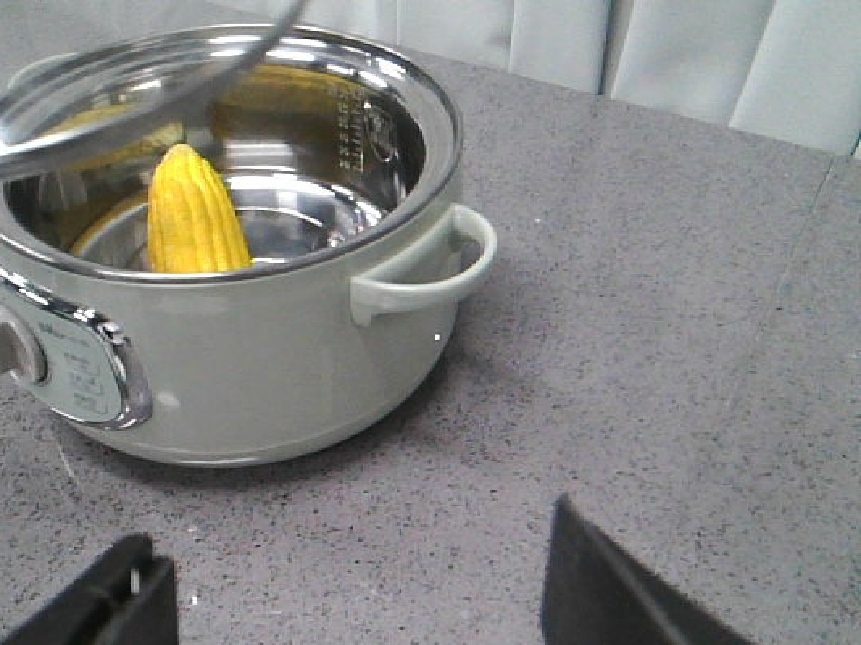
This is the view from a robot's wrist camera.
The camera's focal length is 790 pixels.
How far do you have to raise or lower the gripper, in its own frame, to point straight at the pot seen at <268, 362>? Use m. 0.044 down
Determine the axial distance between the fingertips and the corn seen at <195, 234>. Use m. 0.295
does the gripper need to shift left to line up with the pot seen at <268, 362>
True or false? True.
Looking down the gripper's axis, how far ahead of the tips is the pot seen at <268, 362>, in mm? 216
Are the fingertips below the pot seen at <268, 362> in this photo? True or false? True.
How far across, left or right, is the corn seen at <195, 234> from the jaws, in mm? 77 left
